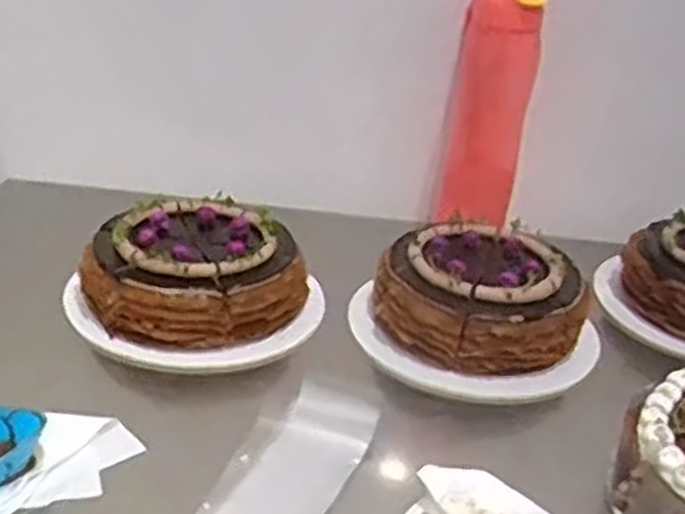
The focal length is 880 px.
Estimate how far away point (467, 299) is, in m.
0.70
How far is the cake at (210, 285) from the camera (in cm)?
72.4
